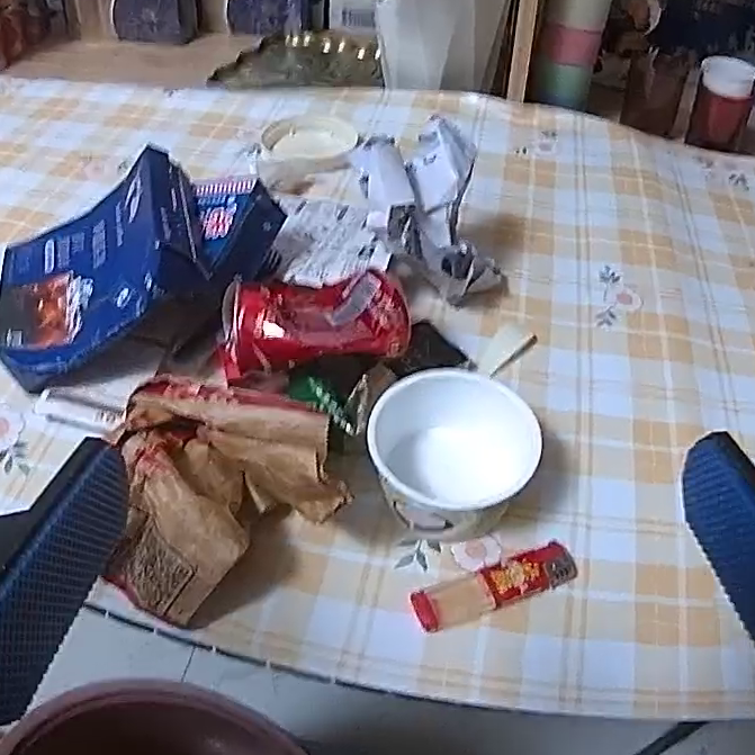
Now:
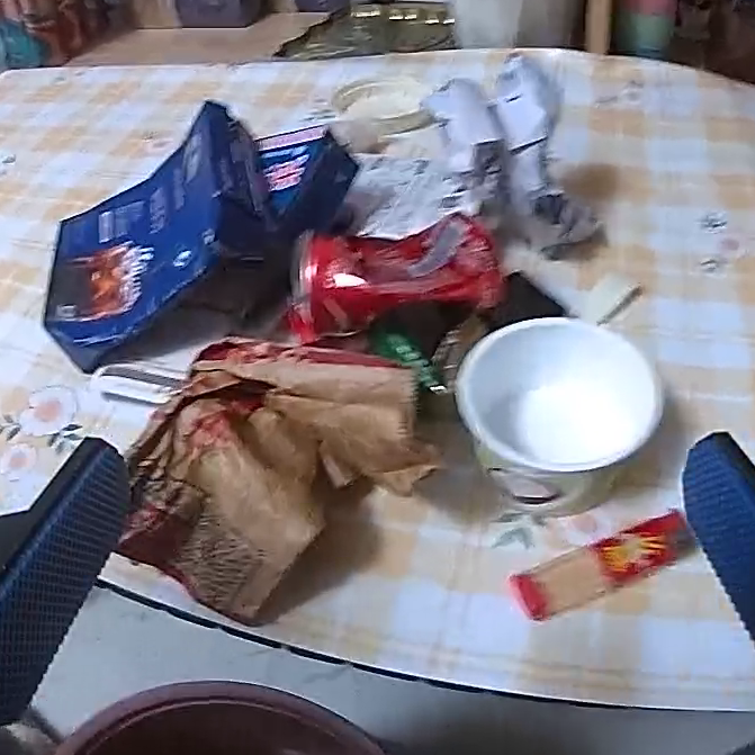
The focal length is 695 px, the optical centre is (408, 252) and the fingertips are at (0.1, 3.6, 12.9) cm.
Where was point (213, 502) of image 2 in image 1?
[153, 523]
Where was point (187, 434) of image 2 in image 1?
[131, 463]
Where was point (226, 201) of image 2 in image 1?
[166, 251]
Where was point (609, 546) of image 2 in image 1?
[495, 571]
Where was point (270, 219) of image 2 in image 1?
[204, 268]
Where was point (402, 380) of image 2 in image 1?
[318, 424]
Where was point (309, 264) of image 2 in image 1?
[238, 311]
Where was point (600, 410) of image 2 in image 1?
[488, 455]
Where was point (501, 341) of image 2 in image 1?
[404, 390]
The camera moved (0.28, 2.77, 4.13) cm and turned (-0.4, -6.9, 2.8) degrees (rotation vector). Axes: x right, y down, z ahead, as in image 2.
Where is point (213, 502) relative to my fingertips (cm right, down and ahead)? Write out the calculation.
In image 1: (153, 523)
Lens distortion: too large to triangulate
Estimated depth ~ 26.3 cm
Right of the camera ~ -8.0 cm
Down from the camera ~ 10.2 cm
From the fingertips = (right, down, depth) - fingertips = (-8.0, 10.2, 26.3) - (0.1, 3.6, 12.9) = (-8.1, 6.6, 13.4) cm
Would closing now pinch that exact spot? no
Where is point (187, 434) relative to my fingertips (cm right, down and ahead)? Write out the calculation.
In image 1: (131, 463)
Lens distortion: too large to triangulate
Estimated depth ~ 27.7 cm
Right of the camera ~ -9.4 cm
Down from the camera ~ 7.8 cm
From the fingertips = (right, down, depth) - fingertips = (-9.4, 7.8, 27.7) - (0.1, 3.6, 12.9) = (-9.5, 4.2, 14.8) cm
Would closing now pinch that exact spot? no
